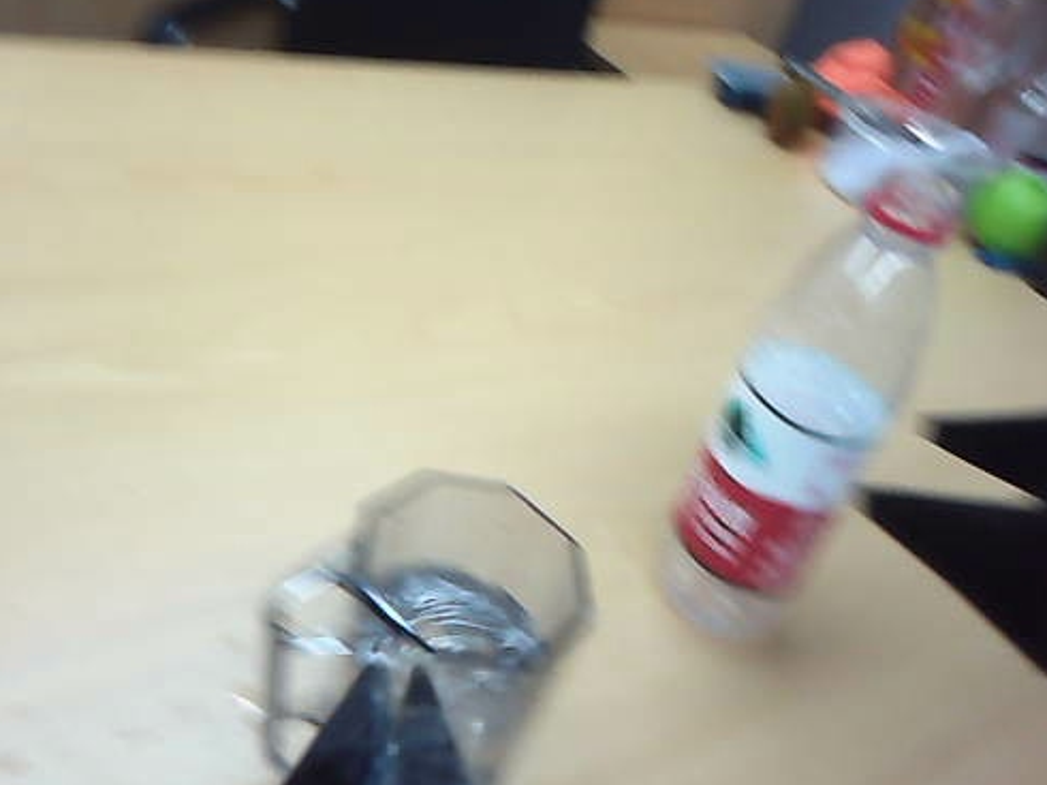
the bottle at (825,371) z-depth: 40 centimetres
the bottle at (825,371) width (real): 7 centimetres
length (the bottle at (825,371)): 24 centimetres
